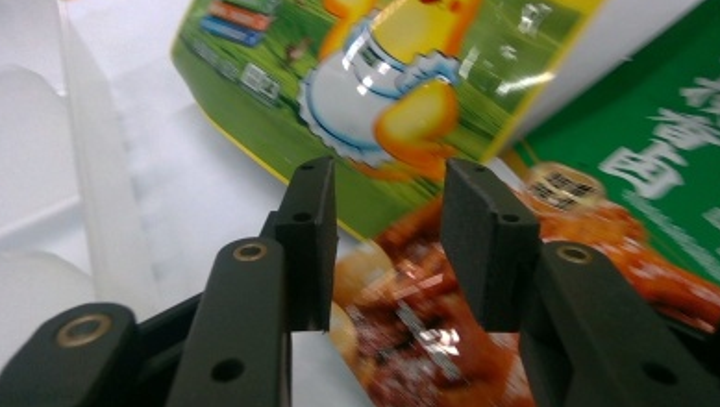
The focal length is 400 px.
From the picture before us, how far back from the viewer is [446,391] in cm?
11.5

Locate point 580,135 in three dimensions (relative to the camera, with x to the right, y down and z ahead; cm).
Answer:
(8.7, -2.7, 15.7)

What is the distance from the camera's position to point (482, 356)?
0.117 metres

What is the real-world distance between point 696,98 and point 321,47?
14.6 cm

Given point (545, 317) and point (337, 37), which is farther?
point (337, 37)

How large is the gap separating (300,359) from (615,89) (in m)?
0.165

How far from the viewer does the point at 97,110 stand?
0.165m

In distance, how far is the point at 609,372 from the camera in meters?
0.049

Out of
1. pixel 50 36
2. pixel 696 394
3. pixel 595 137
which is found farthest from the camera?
pixel 50 36

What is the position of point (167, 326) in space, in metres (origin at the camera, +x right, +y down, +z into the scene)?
(-0.033, 0.021, 0.069)

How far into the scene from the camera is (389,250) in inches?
5.53

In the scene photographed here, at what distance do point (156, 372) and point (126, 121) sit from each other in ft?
0.595

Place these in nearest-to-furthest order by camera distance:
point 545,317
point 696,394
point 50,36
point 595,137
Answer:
point 696,394 < point 545,317 < point 595,137 < point 50,36

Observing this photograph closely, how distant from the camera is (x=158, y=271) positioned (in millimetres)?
155

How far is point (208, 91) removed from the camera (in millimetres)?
172

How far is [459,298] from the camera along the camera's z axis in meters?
0.127

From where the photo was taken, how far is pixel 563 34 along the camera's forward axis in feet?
0.387

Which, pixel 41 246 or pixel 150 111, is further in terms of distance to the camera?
pixel 150 111

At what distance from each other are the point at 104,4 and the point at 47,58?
0.094 metres

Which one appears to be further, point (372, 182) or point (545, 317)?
point (372, 182)

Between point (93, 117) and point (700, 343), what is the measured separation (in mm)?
191

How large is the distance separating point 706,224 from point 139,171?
0.729 feet

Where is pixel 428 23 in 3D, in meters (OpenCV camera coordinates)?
(0.022, -0.059, 0.131)
